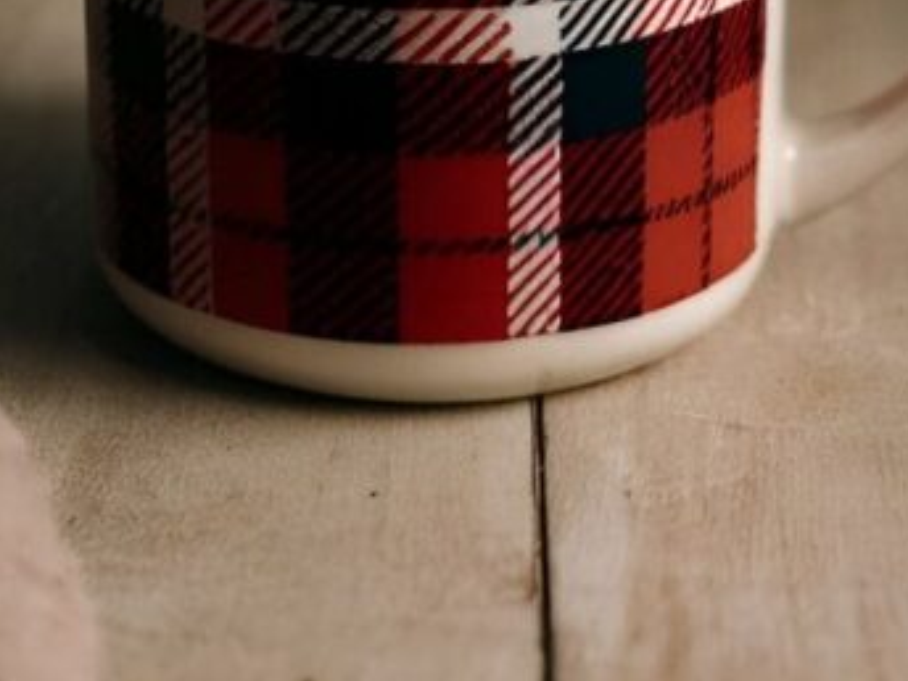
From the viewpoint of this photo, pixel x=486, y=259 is five hundred twenty-one millimetres away.
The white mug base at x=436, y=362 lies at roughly five hundred twenty-six millimetres from the camera.
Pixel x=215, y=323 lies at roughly five hundred thirty-three millimetres from the camera.
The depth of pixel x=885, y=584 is five hundred three millimetres.
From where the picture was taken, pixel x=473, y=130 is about five hundred sixteen millimetres away.
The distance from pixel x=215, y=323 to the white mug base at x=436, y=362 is twenty-six millimetres.
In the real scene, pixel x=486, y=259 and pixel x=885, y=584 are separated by fifty-five millimetres, point to point.
